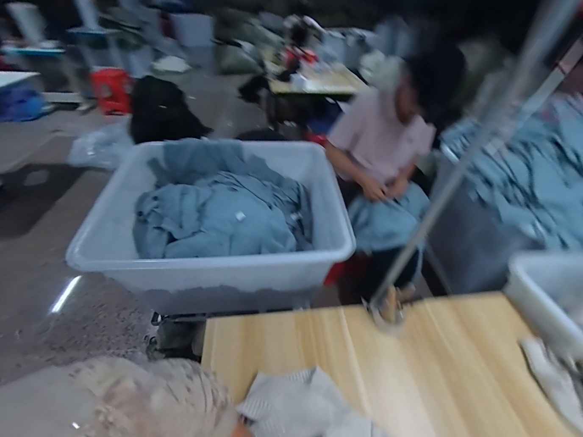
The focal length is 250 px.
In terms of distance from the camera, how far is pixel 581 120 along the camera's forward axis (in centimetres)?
96.8

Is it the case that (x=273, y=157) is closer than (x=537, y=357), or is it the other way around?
(x=537, y=357)

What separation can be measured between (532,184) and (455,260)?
0.562 metres

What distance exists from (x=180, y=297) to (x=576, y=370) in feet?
4.853

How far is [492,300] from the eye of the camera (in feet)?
2.699

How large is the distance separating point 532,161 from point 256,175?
1.231 m

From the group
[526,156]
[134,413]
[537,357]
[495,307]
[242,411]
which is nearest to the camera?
[134,413]

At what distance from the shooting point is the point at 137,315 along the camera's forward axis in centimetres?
141.5

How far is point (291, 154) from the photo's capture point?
135.3cm

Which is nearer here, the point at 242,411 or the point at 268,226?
the point at 242,411

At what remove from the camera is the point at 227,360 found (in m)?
0.655

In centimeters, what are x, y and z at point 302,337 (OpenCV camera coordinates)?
(3.1, 32.9, 68.4)

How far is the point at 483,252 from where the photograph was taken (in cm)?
123.7

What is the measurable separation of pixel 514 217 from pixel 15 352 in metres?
2.545

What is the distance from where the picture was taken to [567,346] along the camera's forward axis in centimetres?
64.7

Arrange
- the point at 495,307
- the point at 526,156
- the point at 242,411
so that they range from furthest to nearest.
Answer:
the point at 526,156
the point at 495,307
the point at 242,411

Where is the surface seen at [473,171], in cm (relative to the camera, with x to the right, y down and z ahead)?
(88.6, -22.8, 120.5)

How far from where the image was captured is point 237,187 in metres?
1.293

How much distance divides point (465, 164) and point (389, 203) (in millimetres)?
496

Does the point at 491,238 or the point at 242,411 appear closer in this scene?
the point at 242,411

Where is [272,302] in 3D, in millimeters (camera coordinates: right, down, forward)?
(-88, 396, 1159)

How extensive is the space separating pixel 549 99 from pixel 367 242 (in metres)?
0.946

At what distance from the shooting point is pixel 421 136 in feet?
3.739
